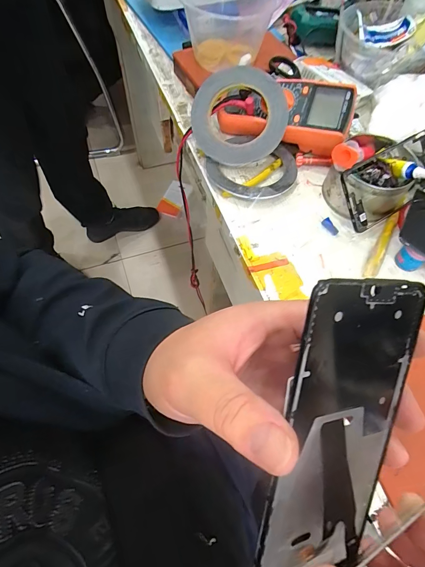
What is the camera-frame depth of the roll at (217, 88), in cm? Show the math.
Opposite edges: (239, 65), (239, 166)
Real span parallel to the image plane ~ 13.3 cm
Apparent span = 166 - 65 = 101 px
Focal length ~ 330 px
Depth = focal length * real span / apparent span = 330 * 13.3 / 101 = 43.5 cm
